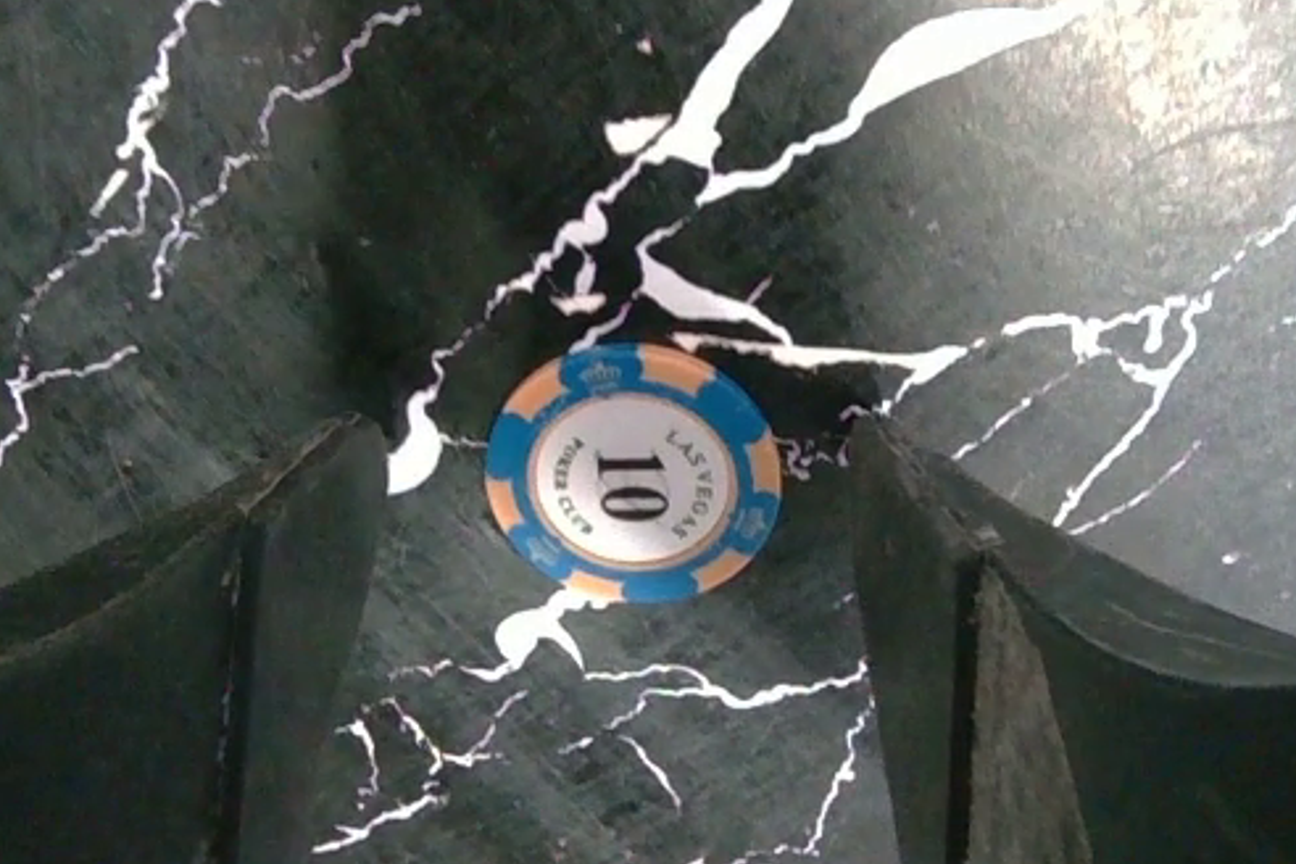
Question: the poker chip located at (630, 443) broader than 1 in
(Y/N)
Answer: Y.

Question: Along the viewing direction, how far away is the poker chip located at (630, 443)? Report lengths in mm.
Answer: 152

